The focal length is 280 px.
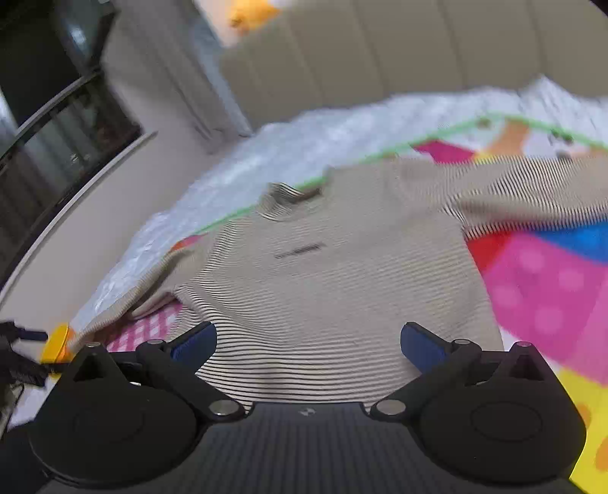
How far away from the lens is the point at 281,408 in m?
0.056

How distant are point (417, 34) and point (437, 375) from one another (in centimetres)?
61.7

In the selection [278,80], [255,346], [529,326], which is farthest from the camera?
[278,80]

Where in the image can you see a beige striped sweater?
(323,274)

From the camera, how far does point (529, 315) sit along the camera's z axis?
14.8 cm

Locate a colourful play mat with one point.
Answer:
(540,289)

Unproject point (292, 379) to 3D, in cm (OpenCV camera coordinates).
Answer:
(-1.0, 7.9, 17.2)

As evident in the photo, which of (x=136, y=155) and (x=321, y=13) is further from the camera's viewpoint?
(x=136, y=155)

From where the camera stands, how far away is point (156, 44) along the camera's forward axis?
107.9cm

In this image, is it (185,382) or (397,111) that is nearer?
(185,382)

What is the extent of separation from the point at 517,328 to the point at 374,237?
0.141 m

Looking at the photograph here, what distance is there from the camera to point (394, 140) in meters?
0.409

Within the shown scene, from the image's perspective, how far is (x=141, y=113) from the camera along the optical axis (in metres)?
1.248

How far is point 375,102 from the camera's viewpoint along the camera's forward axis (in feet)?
1.926

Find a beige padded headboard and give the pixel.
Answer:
(418, 57)

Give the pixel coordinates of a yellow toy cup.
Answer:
(57, 342)

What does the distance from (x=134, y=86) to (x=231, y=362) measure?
1.698m

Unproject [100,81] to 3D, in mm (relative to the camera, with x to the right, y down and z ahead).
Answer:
(-1170, -994, 1040)

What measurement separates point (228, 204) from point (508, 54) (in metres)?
0.617

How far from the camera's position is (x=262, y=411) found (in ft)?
0.181

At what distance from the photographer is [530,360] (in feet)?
0.214
